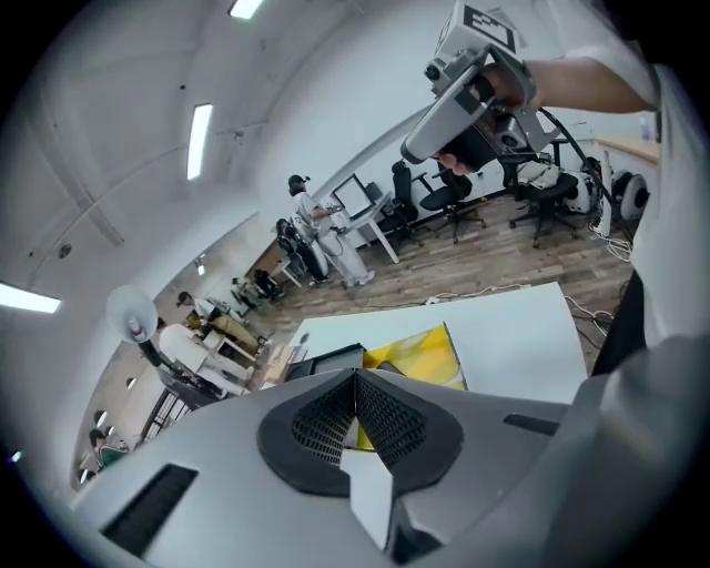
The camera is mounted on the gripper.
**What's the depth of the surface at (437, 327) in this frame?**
294 millimetres

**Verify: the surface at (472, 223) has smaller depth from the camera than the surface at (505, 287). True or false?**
False

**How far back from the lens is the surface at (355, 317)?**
568 millimetres

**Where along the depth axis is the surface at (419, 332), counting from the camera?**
373 millimetres

